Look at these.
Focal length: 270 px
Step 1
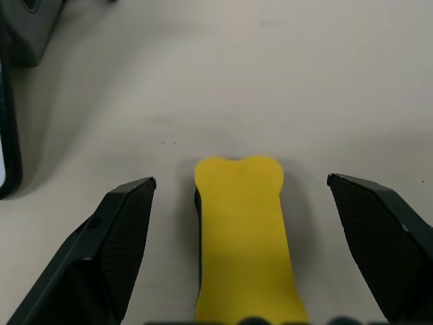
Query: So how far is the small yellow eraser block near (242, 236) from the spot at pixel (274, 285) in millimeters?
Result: The distance separating the small yellow eraser block near (242, 236) and the spot at pixel (274, 285) is roughly 19 millimeters.
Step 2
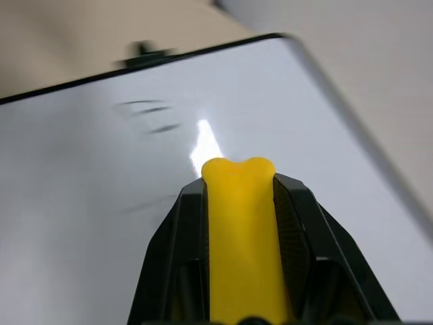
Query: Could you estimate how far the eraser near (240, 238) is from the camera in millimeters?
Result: In this image, the depth of the eraser near (240, 238) is roughly 85 millimeters.
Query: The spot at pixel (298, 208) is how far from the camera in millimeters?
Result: The spot at pixel (298, 208) lies at roughly 73 millimeters from the camera.
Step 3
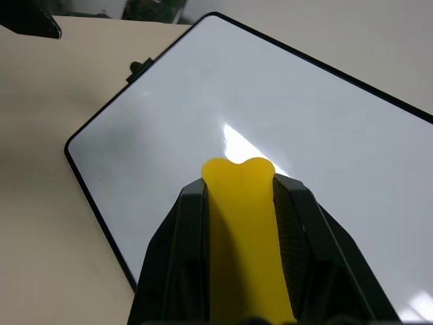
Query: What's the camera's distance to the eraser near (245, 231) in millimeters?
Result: Along the camera's viewing axis, the eraser near (245, 231) is 89 millimeters out.
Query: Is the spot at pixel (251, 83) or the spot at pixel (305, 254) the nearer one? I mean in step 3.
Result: Comparing the spot at pixel (251, 83) with the spot at pixel (305, 254), the nearer to the camera is the spot at pixel (305, 254).
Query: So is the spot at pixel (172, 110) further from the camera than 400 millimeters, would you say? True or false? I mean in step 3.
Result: false
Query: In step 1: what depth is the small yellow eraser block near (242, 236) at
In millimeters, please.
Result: Seen from the camera, the small yellow eraser block near (242, 236) lies at a depth of 96 millimeters.
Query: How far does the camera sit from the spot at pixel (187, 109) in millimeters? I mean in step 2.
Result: The camera depth at the spot at pixel (187, 109) is 142 millimeters.
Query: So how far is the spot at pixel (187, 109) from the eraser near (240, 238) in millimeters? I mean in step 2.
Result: Measured in 3D, the distance from the spot at pixel (187, 109) to the eraser near (240, 238) is 80 millimeters.
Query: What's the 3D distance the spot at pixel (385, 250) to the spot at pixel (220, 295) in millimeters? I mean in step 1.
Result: The 3D distance between the spot at pixel (385, 250) and the spot at pixel (220, 295) comes to 49 millimeters.
